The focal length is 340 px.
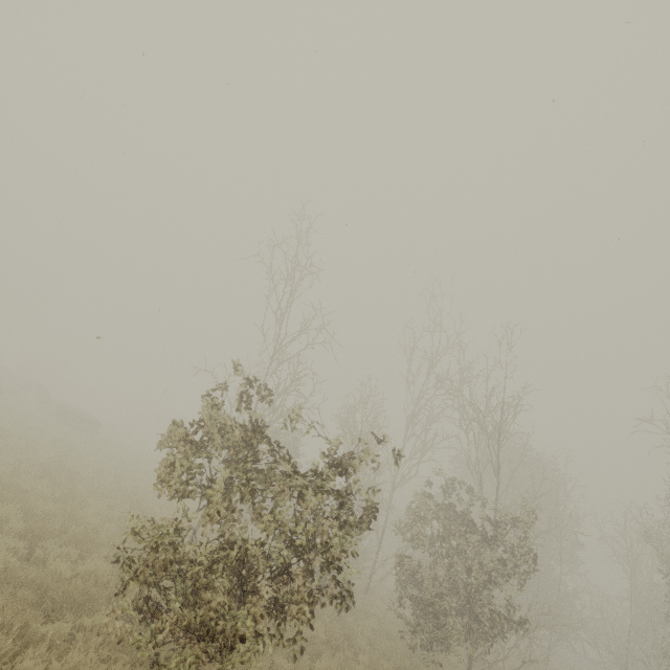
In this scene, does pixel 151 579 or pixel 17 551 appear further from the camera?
pixel 17 551

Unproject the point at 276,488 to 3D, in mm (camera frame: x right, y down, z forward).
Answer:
(-862, 2275, 4969)

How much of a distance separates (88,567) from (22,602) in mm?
1923

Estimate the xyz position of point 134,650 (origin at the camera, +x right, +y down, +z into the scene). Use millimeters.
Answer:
(-3291, 5182, 5500)

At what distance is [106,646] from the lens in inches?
212

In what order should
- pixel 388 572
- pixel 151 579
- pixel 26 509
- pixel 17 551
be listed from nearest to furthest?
pixel 151 579
pixel 17 551
pixel 26 509
pixel 388 572

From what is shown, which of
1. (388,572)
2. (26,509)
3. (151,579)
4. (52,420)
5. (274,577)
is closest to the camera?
(151,579)

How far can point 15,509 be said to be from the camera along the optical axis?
7738mm

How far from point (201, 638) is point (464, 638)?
29.9 ft

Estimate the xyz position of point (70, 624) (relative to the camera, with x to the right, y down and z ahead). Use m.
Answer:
(-4.15, 4.55, 5.27)

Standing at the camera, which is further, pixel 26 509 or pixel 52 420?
pixel 52 420

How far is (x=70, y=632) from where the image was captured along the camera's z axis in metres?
5.58

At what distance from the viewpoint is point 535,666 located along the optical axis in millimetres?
16703

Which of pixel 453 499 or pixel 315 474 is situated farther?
pixel 453 499

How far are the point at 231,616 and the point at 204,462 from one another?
60.5ft

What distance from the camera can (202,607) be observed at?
4.21m

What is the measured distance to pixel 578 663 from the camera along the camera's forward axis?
24438 millimetres

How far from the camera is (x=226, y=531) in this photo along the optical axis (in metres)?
5.07

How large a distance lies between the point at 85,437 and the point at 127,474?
32.2ft
